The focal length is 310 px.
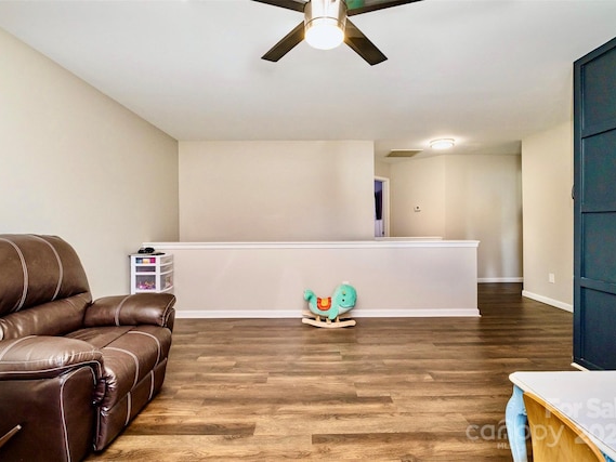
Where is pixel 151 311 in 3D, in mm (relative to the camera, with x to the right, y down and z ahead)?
(-1065, 544, 2111)

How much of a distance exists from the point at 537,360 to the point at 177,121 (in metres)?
4.51

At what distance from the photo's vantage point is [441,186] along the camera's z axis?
19.9ft

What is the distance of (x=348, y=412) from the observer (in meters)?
1.89

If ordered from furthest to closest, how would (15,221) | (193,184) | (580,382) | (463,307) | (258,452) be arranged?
(193,184) → (463,307) → (15,221) → (258,452) → (580,382)

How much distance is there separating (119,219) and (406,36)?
3209mm

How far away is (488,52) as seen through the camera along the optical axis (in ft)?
7.66

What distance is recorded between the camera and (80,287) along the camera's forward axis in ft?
7.03

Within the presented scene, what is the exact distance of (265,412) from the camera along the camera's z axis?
6.26ft

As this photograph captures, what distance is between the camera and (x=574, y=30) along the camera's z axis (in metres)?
2.09

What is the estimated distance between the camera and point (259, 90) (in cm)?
297

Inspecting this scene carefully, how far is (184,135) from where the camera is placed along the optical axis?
177 inches

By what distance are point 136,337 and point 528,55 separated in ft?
11.3

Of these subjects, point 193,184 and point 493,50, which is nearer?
point 493,50

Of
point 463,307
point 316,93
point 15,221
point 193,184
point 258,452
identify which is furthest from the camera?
point 193,184

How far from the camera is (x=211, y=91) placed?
2.99 meters

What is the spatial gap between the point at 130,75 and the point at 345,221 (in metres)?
3.30

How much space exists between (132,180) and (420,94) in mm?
3278

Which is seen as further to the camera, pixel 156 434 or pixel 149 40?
pixel 149 40

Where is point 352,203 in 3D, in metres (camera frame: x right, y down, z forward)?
(0.70, -0.43, 4.90)

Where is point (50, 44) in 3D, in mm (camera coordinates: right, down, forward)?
(-1839, -1329, 2228)

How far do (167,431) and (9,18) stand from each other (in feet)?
8.82

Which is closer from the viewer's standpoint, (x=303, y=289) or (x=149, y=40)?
(x=149, y=40)
